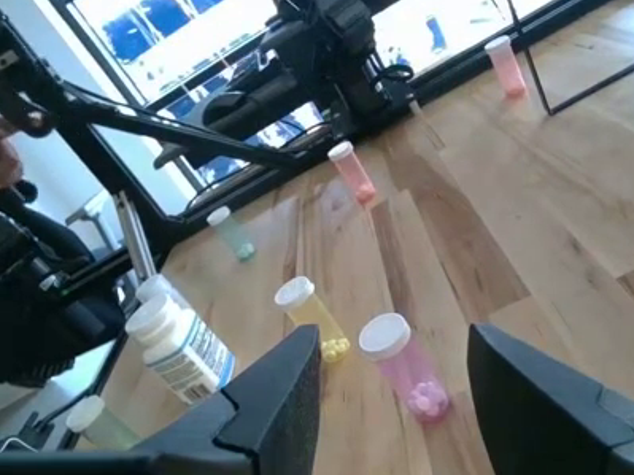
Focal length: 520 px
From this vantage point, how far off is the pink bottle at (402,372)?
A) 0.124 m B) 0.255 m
B
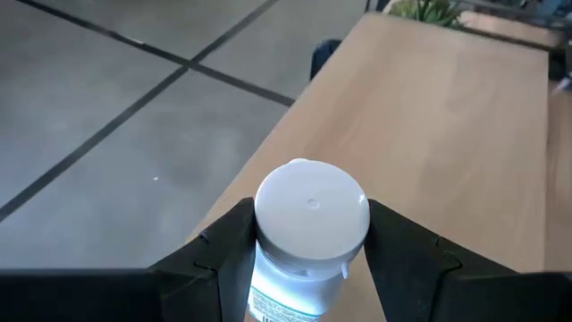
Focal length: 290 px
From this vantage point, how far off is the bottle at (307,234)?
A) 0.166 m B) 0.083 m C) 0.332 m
B
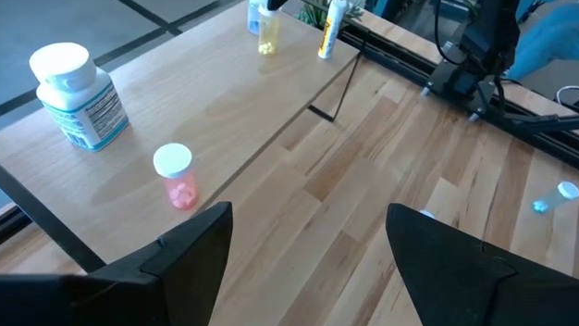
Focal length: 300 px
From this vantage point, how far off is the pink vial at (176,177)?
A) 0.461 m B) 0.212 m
B
